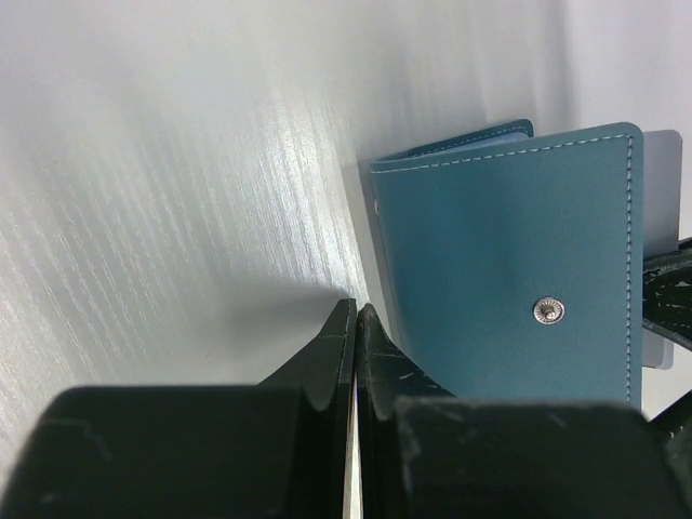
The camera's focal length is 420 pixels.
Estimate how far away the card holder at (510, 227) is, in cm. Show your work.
Actual span ≈ 7.5 cm
Opposite edges: (386, 260), (641, 264)
Span in pixels = √((641 − 386)² + (264 − 260)²) = 255 px
Distance from the camera = focal length × actual span ÷ span in pixels = 420 × 7.5 ÷ 255 = 12.4 cm
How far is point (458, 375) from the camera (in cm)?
14.4
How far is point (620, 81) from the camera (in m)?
0.193
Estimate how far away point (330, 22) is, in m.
0.130
